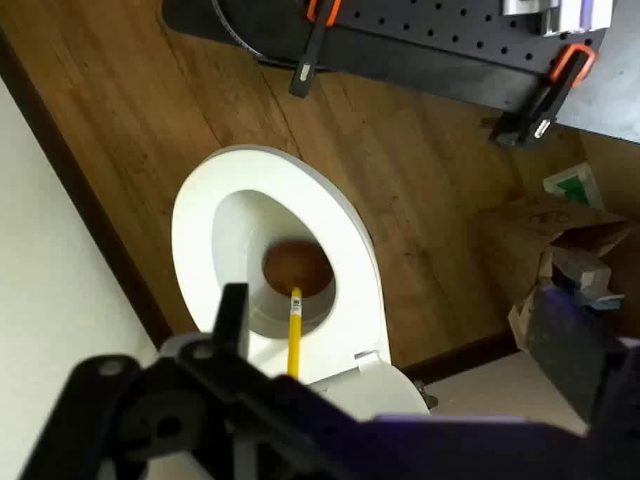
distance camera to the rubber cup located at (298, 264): 108.9 cm
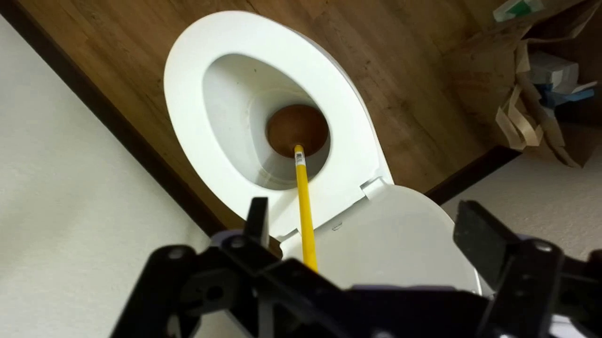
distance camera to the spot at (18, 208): 67.6 cm
